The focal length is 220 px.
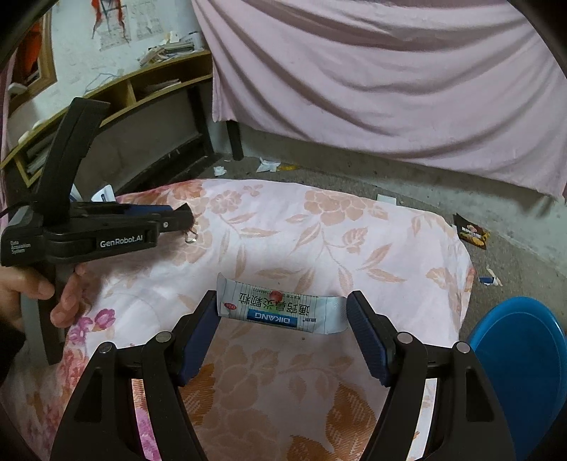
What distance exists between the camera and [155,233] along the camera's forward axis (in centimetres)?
12.6

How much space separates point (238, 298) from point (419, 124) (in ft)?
2.762

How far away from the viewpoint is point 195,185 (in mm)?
241

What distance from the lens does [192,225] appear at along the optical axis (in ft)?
0.663

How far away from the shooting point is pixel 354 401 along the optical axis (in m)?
0.086

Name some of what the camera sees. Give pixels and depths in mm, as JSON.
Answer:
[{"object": "white printed sachet", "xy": [279, 310], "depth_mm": 111}]

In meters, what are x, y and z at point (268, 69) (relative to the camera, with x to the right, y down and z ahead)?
(-0.056, -0.698, 0.714)

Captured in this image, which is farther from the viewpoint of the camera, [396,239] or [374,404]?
[396,239]

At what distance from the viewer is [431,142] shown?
0.606 metres

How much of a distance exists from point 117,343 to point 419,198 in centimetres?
113.1

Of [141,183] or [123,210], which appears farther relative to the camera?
[141,183]

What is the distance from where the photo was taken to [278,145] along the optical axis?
1119 millimetres

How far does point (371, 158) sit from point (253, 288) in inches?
38.22

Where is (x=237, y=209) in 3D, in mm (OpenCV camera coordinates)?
(-41, -25, 204)

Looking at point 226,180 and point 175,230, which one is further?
point 226,180

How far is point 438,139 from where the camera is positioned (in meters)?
0.583

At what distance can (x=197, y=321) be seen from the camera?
8.2cm

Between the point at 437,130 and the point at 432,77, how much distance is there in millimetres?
202
